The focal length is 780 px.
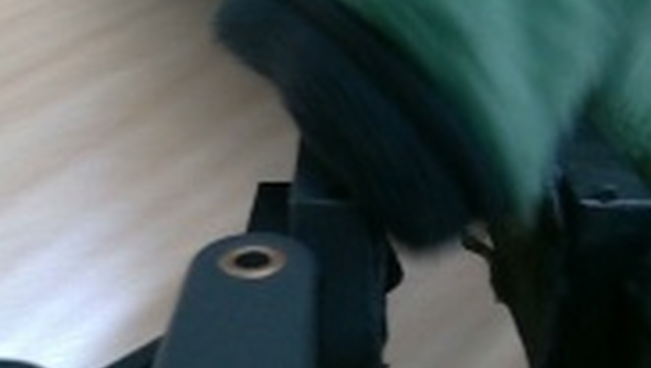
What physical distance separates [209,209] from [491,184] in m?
0.07

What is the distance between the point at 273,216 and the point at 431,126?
24mm

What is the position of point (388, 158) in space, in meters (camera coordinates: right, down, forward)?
(0.007, -0.003, 0.080)

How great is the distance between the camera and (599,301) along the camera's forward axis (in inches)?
3.19

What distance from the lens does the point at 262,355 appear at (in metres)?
0.06

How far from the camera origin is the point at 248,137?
150mm

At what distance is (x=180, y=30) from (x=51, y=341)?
71 millimetres

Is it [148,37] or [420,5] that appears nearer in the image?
[420,5]

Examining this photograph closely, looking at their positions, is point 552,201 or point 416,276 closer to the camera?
point 552,201

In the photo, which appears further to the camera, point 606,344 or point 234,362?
point 606,344

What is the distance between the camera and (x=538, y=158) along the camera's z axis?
0.276 feet

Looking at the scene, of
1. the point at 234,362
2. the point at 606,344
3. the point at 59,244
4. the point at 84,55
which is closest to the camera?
the point at 234,362

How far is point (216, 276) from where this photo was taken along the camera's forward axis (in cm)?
7.4

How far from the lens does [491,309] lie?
146mm

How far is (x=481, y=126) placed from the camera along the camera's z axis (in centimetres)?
8.0

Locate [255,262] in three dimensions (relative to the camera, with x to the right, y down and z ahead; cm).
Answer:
(-0.7, 0.8, 7.8)

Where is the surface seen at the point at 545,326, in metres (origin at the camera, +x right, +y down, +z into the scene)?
(0.024, 0.016, 0.085)

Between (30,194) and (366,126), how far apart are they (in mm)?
72

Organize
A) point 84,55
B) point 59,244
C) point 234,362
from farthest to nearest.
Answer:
point 84,55 → point 59,244 → point 234,362

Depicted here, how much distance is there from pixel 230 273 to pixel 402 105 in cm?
2.4

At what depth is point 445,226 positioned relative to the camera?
82 millimetres

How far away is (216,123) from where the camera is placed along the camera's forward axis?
15.0 cm

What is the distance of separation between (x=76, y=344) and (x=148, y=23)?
2.74 inches
